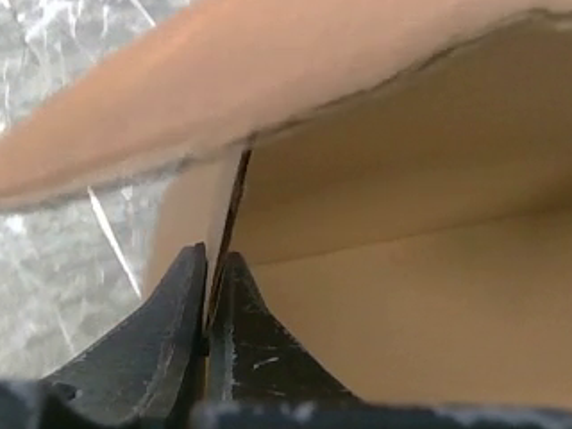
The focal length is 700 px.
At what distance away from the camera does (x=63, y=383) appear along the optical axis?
7.8cm

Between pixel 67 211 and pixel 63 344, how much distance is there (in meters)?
0.063

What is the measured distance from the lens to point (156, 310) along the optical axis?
4.15 inches

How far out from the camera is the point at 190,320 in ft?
0.340

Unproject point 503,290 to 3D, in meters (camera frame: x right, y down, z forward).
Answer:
(0.107, 0.037, 0.355)

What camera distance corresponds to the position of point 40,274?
301 millimetres

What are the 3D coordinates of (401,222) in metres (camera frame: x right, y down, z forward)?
(0.054, 0.003, 0.336)

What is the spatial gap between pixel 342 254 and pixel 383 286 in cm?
2.5

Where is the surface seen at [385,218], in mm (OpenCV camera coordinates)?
(46, 2, 328)

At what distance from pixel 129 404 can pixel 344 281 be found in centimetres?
27.1

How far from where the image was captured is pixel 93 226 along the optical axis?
32.0cm

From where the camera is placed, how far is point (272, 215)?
30.0 centimetres

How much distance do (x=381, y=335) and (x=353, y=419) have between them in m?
0.306

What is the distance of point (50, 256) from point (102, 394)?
0.245 meters

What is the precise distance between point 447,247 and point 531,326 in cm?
5.5

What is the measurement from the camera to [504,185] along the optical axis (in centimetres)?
33.8

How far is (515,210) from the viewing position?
0.366 metres

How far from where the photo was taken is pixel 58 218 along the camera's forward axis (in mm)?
316
